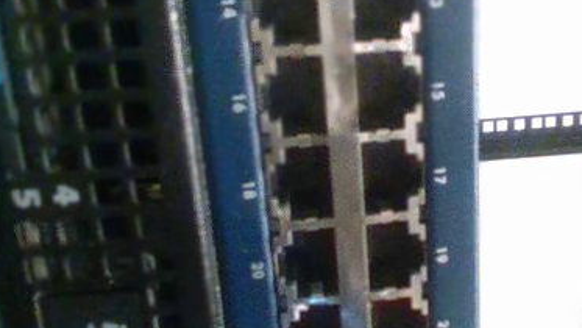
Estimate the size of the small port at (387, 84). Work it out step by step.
True span ≈ 1.2 cm
Edge pixels: (386, 54), (390, 129)
Apparent span = sqrt((390 - 386)^2 + (129 - 54)^2) = 75 px
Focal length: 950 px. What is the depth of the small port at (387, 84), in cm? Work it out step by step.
Depth = focal length * true span / apparent span = 950 * 1.2 / 75 = 15.2 cm
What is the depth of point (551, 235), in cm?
296.7
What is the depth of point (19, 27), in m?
0.127
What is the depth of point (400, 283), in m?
0.164
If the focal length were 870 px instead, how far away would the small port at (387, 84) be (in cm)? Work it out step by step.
Depth = focal length * true span / apparent span = 870 * 1.2 / 75 = 13.9 cm
